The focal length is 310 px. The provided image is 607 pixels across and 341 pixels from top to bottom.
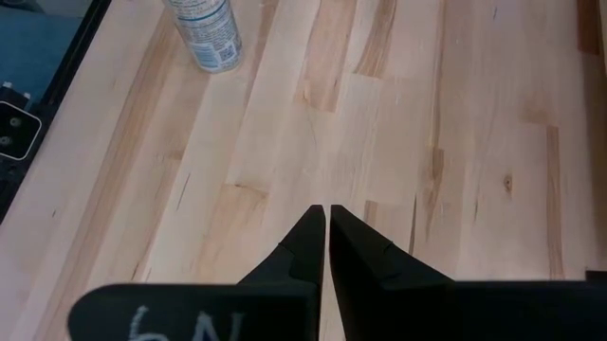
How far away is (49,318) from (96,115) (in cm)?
18.7

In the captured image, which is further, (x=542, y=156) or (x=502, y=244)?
(x=542, y=156)

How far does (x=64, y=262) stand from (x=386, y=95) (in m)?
0.336

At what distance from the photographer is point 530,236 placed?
0.887 feet

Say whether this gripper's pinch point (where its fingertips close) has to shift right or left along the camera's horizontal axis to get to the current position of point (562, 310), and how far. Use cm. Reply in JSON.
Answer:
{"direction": "right", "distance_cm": 2.0}

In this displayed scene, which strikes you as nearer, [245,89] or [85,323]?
[85,323]

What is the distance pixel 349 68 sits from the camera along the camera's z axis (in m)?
0.320

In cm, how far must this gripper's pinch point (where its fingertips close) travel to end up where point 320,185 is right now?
17.6

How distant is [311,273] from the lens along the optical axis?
6.1cm

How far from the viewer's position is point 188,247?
10.63 inches

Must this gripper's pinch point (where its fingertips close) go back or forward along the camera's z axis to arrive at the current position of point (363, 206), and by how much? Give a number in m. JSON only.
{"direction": "forward", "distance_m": 0.170}

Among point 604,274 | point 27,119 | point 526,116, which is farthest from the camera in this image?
point 526,116

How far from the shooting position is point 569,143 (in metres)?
0.295

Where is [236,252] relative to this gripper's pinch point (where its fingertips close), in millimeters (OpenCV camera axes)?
(-67, 55, 159)

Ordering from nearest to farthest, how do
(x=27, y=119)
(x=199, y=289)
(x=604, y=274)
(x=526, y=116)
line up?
(x=199, y=289) < (x=604, y=274) < (x=27, y=119) < (x=526, y=116)

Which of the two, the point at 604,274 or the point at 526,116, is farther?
the point at 526,116

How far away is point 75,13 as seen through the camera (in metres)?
0.345

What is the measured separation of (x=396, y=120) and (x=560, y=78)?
7.10 inches

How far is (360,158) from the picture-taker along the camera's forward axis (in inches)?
11.51

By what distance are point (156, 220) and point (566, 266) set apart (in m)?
0.363

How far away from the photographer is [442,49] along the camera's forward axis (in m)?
0.326

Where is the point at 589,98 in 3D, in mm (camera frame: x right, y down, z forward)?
(292, -71, 308)

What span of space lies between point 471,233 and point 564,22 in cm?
26.6

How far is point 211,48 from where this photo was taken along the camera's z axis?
28.2 centimetres

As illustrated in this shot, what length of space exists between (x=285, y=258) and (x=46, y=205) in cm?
31.6

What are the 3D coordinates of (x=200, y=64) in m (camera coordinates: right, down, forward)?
(-0.100, -0.103, 0.307)

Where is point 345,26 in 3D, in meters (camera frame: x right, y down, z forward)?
(0.049, -0.155, 0.336)
